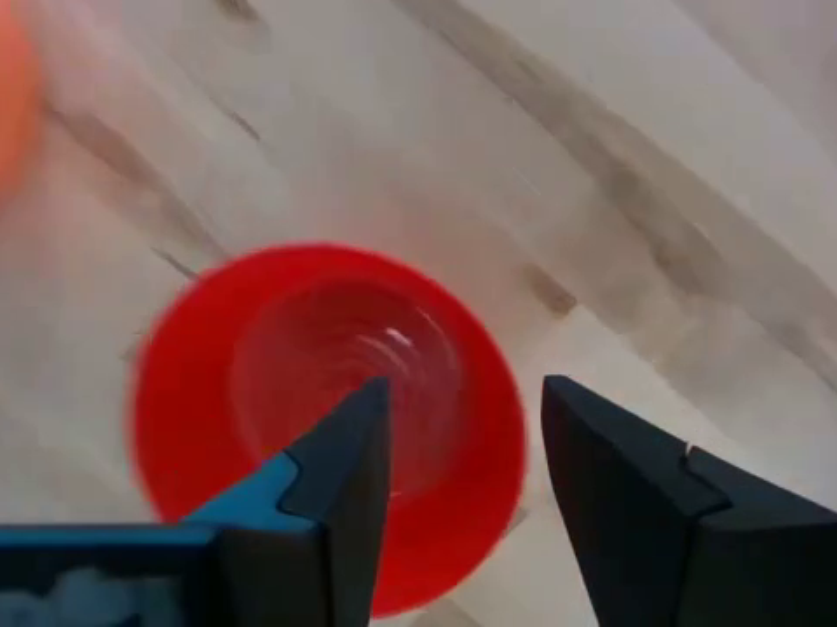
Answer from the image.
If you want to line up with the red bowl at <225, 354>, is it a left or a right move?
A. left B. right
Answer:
A
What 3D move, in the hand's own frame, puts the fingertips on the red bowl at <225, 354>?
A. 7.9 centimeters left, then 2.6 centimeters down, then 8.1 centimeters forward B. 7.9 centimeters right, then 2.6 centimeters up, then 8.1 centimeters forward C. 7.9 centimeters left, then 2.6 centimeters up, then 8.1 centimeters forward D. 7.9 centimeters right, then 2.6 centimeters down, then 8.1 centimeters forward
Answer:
A
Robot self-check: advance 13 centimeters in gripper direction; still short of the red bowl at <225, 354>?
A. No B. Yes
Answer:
A
